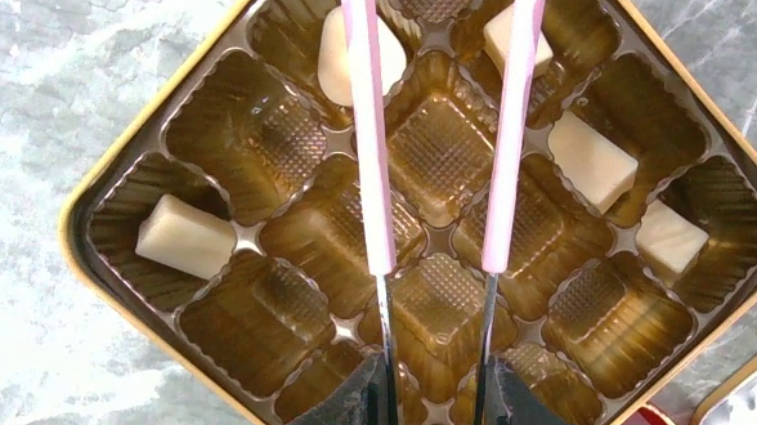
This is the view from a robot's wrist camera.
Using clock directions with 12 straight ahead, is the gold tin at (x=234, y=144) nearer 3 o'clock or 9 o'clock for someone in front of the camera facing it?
3 o'clock
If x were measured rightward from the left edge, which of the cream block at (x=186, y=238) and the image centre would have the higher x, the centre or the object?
the centre
